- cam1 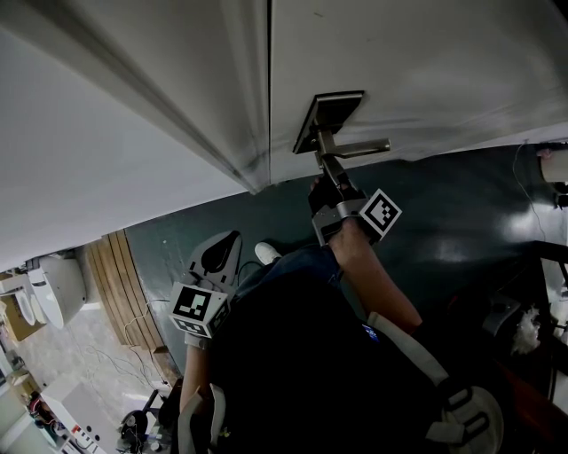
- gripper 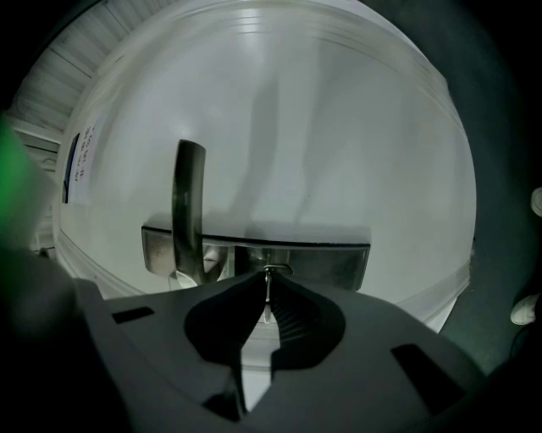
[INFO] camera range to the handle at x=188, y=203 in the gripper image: 0.084 m
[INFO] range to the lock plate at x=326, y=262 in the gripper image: 0.142 m
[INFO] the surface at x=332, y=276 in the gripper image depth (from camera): 0.144 m
